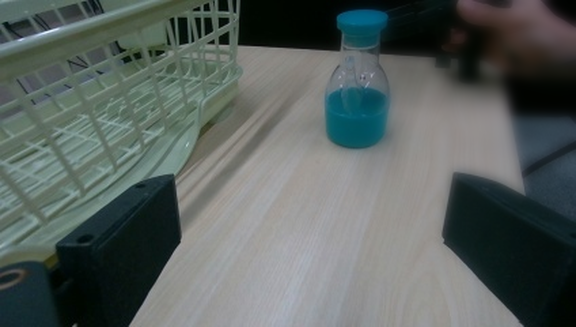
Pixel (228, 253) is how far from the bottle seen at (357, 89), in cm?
approx. 18.0 cm
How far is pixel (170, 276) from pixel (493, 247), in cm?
approx. 20.3 cm
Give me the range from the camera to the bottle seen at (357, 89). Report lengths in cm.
approx. 27.0 cm
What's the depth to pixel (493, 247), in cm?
approx. 7.8 cm
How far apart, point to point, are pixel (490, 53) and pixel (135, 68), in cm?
approx. 48.2 cm
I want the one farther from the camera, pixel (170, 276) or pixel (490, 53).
pixel (490, 53)
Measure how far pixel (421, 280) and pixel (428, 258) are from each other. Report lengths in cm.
approx. 1.9 cm
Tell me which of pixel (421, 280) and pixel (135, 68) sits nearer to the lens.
pixel (421, 280)
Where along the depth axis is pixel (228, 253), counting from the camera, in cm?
approx. 22.4 cm
